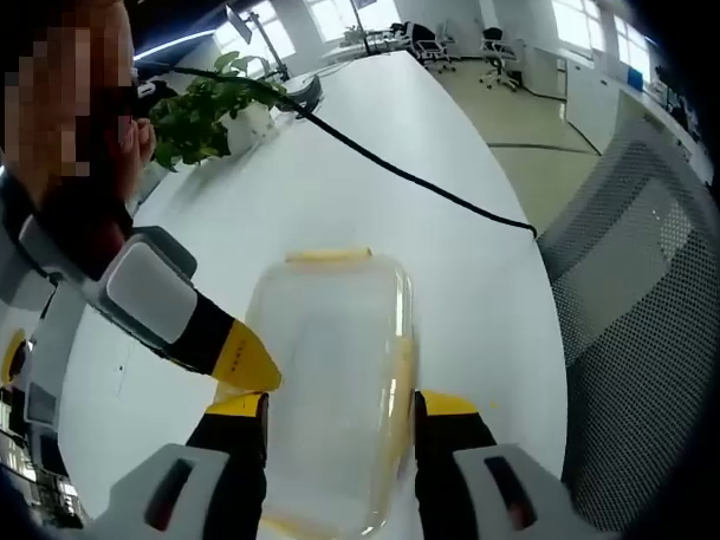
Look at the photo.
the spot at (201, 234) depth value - 38 cm.
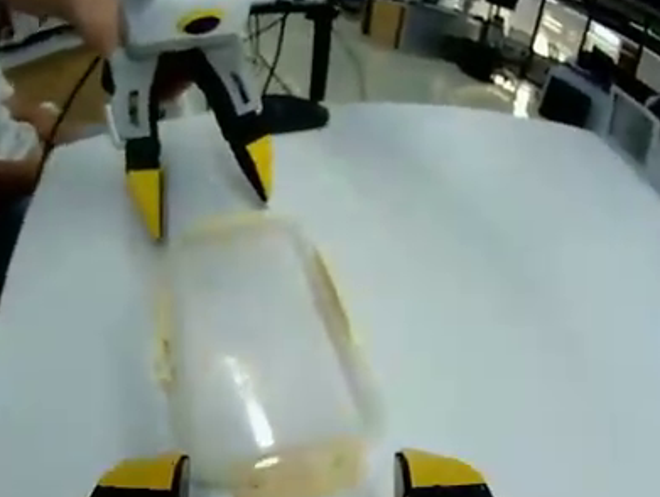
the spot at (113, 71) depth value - 18 cm.
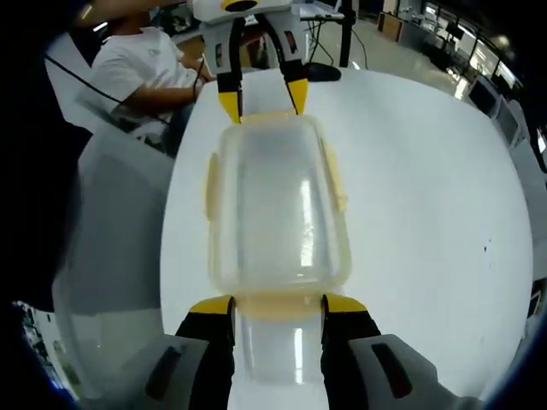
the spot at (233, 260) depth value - 18 cm.
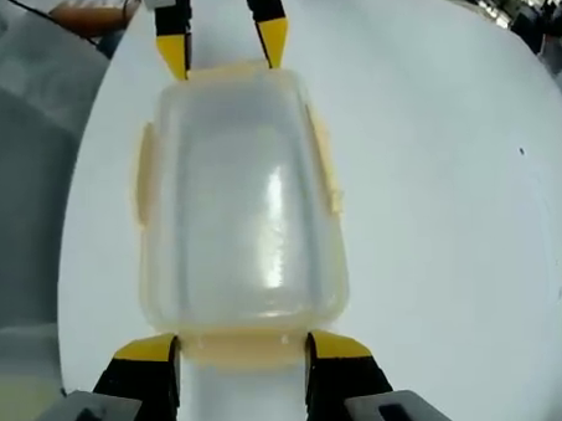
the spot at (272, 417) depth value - 16 cm.
